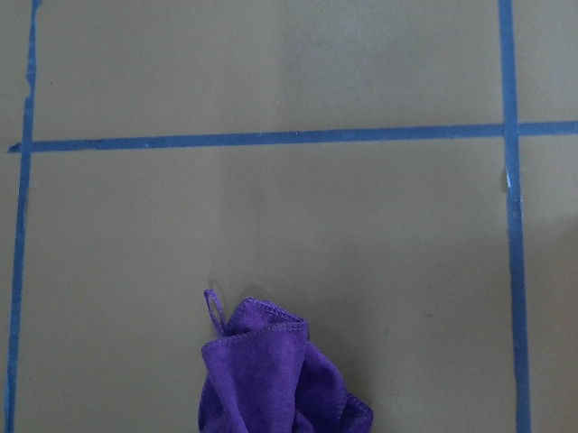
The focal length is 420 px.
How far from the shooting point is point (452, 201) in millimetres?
315

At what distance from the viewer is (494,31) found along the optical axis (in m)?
0.320

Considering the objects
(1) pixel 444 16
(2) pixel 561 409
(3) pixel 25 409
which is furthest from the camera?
(3) pixel 25 409

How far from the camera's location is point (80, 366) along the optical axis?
34.7 cm

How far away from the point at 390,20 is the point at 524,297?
0.771 feet

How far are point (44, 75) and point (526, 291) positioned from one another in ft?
1.436

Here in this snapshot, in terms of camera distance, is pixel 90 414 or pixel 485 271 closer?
pixel 485 271

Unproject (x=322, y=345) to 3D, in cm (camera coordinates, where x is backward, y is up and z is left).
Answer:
(-32.1, -10.1, -2.5)

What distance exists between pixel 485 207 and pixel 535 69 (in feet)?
0.364

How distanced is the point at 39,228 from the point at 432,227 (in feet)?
1.077

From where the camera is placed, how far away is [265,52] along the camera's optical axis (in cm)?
34.5

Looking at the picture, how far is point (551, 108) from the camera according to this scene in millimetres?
310

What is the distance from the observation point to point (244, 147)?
1.121 ft

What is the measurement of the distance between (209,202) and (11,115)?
8.08 inches

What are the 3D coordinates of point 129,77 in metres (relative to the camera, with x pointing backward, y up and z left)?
(-0.362, 0.120, 0.139)

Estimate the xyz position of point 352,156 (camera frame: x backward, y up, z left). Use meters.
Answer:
(-0.328, 0.046, -0.049)

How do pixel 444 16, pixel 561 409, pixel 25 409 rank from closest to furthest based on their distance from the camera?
pixel 561 409 < pixel 444 16 < pixel 25 409

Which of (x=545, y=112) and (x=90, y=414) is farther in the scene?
(x=90, y=414)

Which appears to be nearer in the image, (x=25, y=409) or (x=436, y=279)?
(x=436, y=279)

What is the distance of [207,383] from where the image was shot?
0.309 m

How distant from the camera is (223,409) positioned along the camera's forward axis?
0.946 feet

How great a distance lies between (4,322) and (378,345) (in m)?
0.316

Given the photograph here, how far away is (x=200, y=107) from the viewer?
35.0 cm
